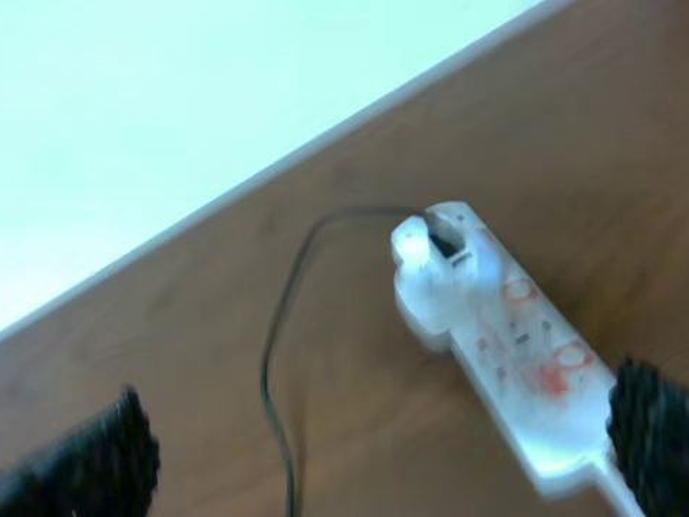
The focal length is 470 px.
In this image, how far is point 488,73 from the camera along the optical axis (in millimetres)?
482

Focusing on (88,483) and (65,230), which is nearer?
(88,483)

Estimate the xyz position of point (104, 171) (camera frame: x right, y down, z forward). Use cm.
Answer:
(-24.9, -9.0, 49.2)

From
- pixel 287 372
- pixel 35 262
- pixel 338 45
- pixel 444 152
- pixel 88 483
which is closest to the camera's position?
pixel 88 483

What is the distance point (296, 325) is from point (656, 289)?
26.5cm

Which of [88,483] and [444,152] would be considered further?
[444,152]

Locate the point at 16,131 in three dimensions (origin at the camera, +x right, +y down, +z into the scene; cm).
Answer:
(-30.6, -11.9, 44.5)

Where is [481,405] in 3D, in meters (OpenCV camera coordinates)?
(0.087, 0.093, 0.291)

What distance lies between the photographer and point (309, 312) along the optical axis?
15.61 inches

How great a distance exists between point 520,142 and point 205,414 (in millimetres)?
354

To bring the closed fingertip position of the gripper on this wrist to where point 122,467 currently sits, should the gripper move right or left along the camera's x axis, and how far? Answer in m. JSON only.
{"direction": "left", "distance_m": 0.045}

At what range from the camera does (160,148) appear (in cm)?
49.4

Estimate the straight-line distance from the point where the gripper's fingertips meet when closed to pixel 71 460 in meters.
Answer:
0.051

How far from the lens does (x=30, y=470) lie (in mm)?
71

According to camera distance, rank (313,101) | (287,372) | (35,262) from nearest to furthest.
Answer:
(287,372) < (313,101) < (35,262)

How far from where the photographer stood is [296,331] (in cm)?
39.1

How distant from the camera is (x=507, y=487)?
0.259m

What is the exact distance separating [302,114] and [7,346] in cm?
44.3

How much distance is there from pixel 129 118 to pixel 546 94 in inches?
15.86

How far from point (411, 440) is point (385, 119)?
0.343 metres

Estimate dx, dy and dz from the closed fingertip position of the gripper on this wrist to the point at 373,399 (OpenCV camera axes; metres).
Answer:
(0.017, 0.064, 0.230)

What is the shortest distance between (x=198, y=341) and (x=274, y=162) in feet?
0.727

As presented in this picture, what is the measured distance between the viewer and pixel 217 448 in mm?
356

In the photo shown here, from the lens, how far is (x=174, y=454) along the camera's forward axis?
37.1 centimetres

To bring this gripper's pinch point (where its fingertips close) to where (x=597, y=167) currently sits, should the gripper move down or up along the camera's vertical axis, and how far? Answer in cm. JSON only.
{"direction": "up", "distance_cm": 10.7}

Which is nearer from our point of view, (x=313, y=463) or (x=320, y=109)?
(x=313, y=463)

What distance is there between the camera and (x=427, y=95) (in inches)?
19.89
